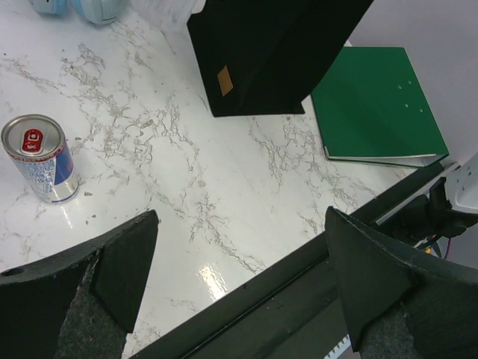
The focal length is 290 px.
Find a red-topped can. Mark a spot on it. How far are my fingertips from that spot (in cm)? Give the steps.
Where the fingertips would meet: pixel (239, 217), depth ≈ 14.9 cm
Red-topped can: pixel (33, 140), depth ≈ 28.5 cm
Forward = object depth − fingertip depth = 28.5 − 14.9 = 13.6 cm
Right of the fingertips ≈ -20.4 cm
Down from the fingertips ≈ -5.8 cm
Distance = √(forward² + right² + down²) = √(13.6² + (-20.4)² + (-5.8)²) = 25.2 cm
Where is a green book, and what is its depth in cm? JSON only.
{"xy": [374, 114], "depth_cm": 65.3}
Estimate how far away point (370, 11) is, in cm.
80.7
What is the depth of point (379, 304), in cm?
9.0
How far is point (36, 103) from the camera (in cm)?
43.2
